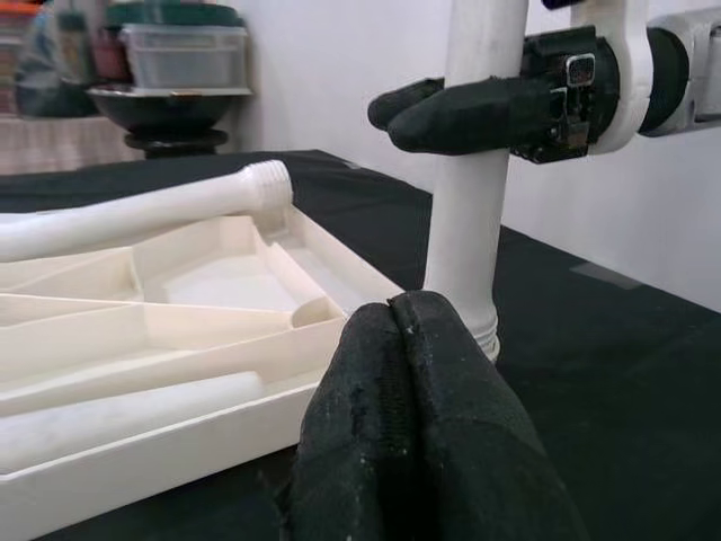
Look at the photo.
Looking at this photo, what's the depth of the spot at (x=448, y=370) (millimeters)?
66 millimeters
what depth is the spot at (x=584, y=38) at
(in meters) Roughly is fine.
0.20 meters
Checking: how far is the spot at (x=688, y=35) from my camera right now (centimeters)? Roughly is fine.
21 centimeters
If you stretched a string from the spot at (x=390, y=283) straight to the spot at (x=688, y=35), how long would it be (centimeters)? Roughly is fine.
22 centimeters
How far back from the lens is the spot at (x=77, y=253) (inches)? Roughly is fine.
15 inches
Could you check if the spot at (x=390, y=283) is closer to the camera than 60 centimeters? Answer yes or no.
yes
